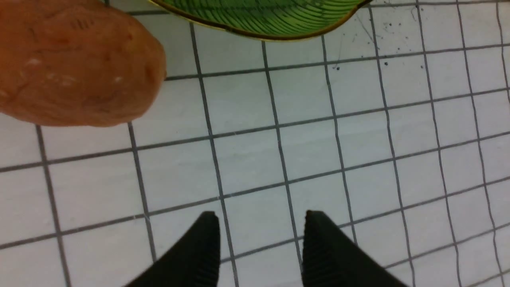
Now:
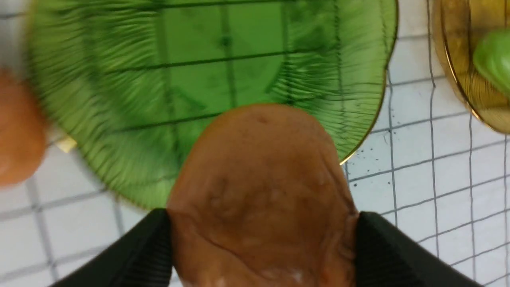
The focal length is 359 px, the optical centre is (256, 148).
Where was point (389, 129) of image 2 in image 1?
[415, 4]
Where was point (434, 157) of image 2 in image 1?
[465, 46]
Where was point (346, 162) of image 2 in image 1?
[373, 34]
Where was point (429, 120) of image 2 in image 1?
[455, 3]
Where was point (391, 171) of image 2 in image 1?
[422, 54]
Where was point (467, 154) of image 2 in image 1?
[498, 49]
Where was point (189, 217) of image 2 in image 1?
moved
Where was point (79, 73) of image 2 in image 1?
out of view
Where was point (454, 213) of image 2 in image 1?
[495, 115]
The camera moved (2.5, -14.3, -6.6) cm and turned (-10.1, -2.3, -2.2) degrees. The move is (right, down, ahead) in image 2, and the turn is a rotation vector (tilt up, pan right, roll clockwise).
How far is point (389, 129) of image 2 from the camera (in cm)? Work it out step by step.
In image 1: (415, 4)
Lens distortion: small
With the camera's turn undone = (415, 4) rotated by (10.1, 2.3, 2.2) degrees = (456, -72)
Parallax in y = -72 − 129 = -201 px
Pixels from centre = -72 − 148 = -220 px
Depth = (focal length × move down − pixels from centre × move ahead) ÷ parallax = (359 × (-14.3) − (-220) × (-6.6)) ÷ (-201) = (-5133.7 − 1452) ÷ (-201) = -6585.7 ÷ (-201) = 32.8 cm
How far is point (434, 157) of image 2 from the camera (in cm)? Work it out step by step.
In image 1: (465, 46)
Lens distortion: small
With the camera's turn undone = (465, 46) rotated by (10.1, 2.3, 2.2) degrees = (506, -21)
Parallax in y = -21 − 157 = -178 px
Pixels from centre = -21 − 148 = -169 px
Depth = (focal length × move down − pixels from centre × move ahead) ÷ parallax = (359 × (-14.3) − (-169) × (-6.6)) ÷ (-178) = (-5133.7 − 1115.4) ÷ (-178) = -6249.1 ÷ (-178) = 35.1 cm
